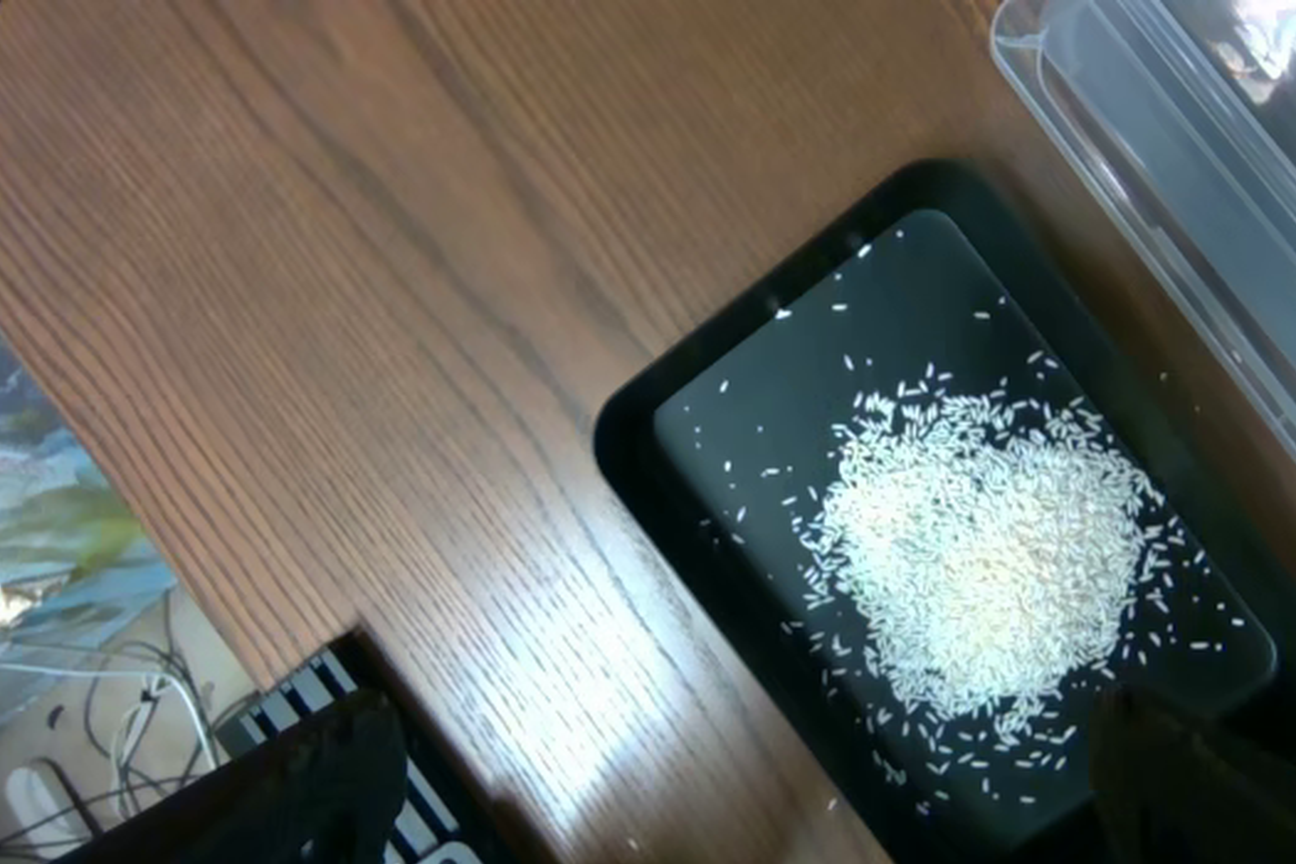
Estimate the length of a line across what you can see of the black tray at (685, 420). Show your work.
Actual size ≈ 20.5 cm
Edges: (782, 710), (1169, 420)
Size in pixels = √((1169 − 782)² + (710 − 420)²) = 484 px
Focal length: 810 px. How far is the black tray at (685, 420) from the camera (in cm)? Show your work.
Depth = focal length × actual size ÷ size in pixels = 810 × 20.5 ÷ 484 = 34.3 cm
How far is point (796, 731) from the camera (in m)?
0.347
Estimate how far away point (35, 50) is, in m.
0.392
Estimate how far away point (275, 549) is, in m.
0.391
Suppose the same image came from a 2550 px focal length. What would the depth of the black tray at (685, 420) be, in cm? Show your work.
Depth = focal length × actual size ÷ size in pixels = 2550 × 20.5 ÷ 484 = 108.0 cm
